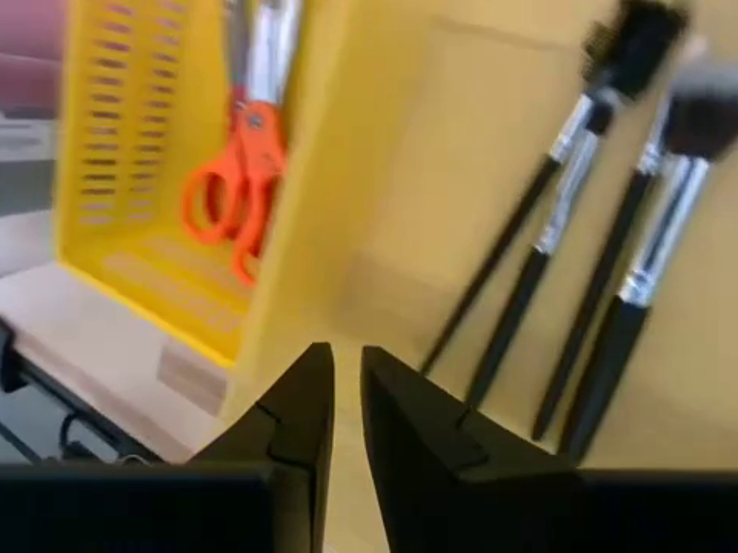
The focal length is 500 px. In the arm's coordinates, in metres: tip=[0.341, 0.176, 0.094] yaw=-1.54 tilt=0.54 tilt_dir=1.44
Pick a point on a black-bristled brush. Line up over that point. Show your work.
Black-bristled brush: pixel (724, 92)
Where the gripper would land: (463, 264)
Error right in the image ~ 0.068 m
Error up in the image ~ 0.060 m
Image right, in the arm's axes = (cos(yaw), sin(yaw)) = (cos(-1.54), sin(-1.54)) = (0.031, -1.000)
Image up, in the arm's axes = (-sin(yaw), cos(yaw)) = (1.000, 0.031)
Move = error right * image right + error up * image up = 0.068 * (0.031, -1.000) + 0.060 * (1.000, 0.031) = (0.062, -0.066) m
Target = tip + move = (0.341, 0.176) + (0.062, -0.066) = (0.403, 0.110) m
Distance to move = sqrt(0.062**2 + (-0.066)**2) = 0.091 m
Lined up already (within 0.02 m)? 0.091 >= 0.02, so no
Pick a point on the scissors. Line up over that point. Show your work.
Scissors: pixel (236, 178)
Where the gripper would land: (463, 264)
Error right in the image ~ -0.093 m
Error up in the image ~ 0.030 m
Image right, in the arm's axes = (cos(yaw), sin(yaw)) = (cos(-1.54), sin(-1.54)) = (0.031, -1.000)
Image up, in the arm's axes = (-sin(yaw), cos(yaw)) = (1.000, 0.031)
Move = error right * image right + error up * image up = -0.093 * (0.031, -1.000) + 0.030 * (1.000, 0.031) = (0.027, 0.094) m
Target = tip + move = (0.341, 0.176) + (0.027, 0.094) = (0.368, 0.270) m
Distance to move = sqrt(0.027**2 + 0.094**2) = 0.098 m
Lined up already (within 0.02 m)? 0.098 >= 0.02, so no
